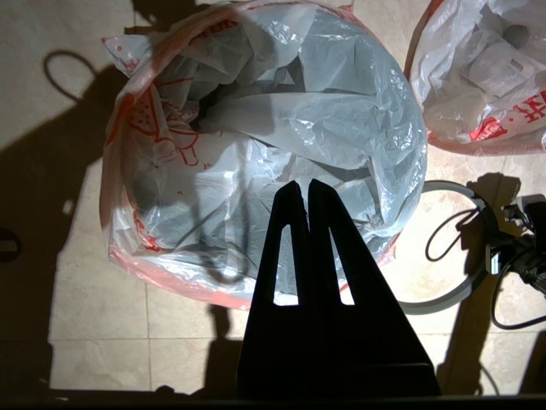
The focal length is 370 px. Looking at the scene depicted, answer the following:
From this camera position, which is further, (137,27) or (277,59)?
(137,27)

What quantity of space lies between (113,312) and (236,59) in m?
0.526

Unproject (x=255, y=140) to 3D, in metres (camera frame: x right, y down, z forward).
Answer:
(-0.020, -0.065, 0.370)

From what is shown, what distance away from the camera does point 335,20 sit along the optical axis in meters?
0.281

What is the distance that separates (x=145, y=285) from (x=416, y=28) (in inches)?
23.68

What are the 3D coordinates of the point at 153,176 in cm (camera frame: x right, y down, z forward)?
(-10.2, -2.4, 30.9)

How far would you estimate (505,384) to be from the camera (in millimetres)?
794

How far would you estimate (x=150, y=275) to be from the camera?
1.061 ft

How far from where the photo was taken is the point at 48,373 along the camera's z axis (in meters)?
0.659

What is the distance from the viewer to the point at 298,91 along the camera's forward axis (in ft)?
1.079

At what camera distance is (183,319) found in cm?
65.9

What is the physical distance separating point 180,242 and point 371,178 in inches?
7.21

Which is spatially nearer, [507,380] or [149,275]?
[149,275]

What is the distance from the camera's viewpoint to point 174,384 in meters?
0.696

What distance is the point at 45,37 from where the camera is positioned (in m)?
0.518

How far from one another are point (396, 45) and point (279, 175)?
0.336m

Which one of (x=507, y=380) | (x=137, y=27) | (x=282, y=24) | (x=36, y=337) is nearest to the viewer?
(x=282, y=24)

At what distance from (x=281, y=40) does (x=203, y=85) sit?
85 mm

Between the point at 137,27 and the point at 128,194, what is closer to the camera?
the point at 128,194

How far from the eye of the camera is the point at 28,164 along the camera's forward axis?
560mm

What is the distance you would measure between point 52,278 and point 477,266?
762mm

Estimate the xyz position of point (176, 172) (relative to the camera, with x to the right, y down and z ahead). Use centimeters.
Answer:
(-8.8, -2.9, 32.8)

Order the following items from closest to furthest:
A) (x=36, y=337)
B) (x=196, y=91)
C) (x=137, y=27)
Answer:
(x=196, y=91) < (x=137, y=27) < (x=36, y=337)
